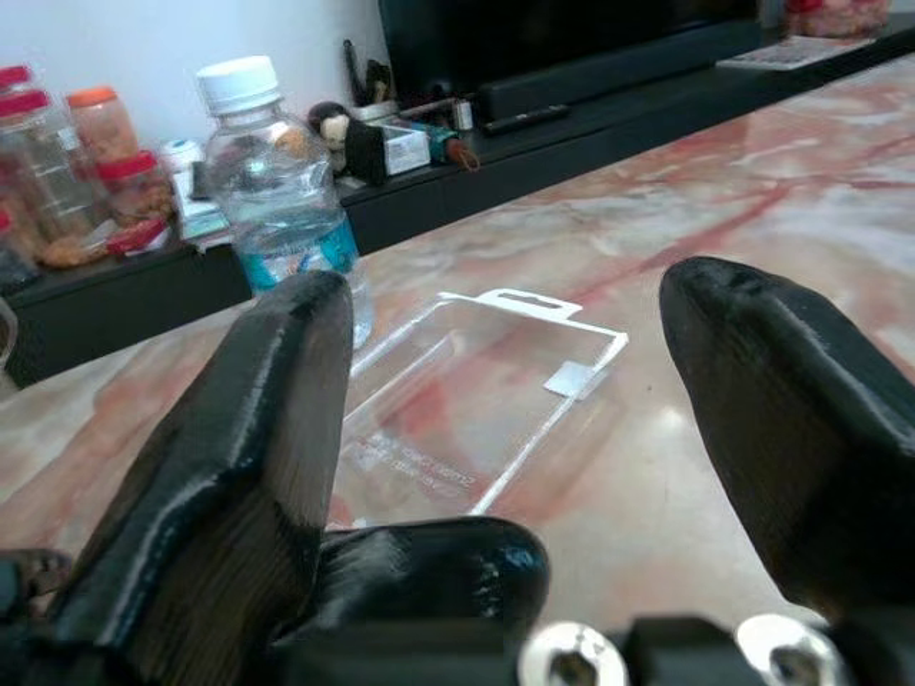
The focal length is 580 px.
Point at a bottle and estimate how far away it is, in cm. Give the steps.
Pixel: (268, 177)
Edges: (231, 222), (335, 190)
Apparent span = √((335 - 231)² + (222 - 190)²) = 109 px
True span ≈ 4.6 cm
Distance = focal length · true span / apparent span = 580 · 4.6 / 109 = 24.5 cm
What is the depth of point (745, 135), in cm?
45.0
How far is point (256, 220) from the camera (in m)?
0.24
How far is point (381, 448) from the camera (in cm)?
22.3
